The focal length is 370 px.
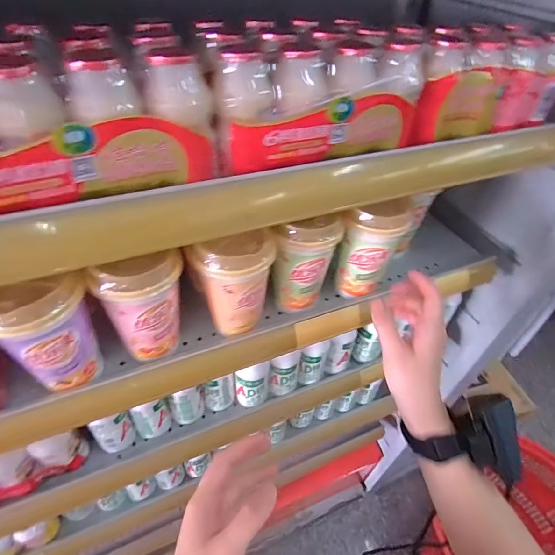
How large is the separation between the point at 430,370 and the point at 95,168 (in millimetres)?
315

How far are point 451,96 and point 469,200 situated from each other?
1.138 ft

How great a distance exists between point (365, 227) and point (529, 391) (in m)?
1.849

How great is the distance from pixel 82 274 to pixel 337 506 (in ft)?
3.934

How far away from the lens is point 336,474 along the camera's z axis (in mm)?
1209

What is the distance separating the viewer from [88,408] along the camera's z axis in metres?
0.410

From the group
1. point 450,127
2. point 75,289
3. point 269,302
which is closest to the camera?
point 75,289

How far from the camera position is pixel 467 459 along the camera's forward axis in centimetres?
32.2

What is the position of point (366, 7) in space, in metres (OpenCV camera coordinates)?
(0.138, -0.420, 0.567)

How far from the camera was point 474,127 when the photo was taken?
346mm

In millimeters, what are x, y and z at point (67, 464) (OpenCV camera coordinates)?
(-272, 242, 473)

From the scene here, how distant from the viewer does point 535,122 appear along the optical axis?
0.367 metres

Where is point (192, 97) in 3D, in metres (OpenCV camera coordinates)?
(-0.056, -0.117, 0.239)

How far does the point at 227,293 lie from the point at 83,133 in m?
0.181

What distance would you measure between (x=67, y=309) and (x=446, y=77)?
0.367 metres

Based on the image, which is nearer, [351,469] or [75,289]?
[75,289]

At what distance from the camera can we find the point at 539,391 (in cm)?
171.6

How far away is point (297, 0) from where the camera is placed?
566 millimetres

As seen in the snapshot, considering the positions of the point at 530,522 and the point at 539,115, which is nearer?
the point at 539,115

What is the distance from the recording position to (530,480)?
1206mm

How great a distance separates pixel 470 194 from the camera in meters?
0.610

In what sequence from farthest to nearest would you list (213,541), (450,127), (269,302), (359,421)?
(359,421) → (269,302) → (450,127) → (213,541)

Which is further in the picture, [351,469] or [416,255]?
[351,469]
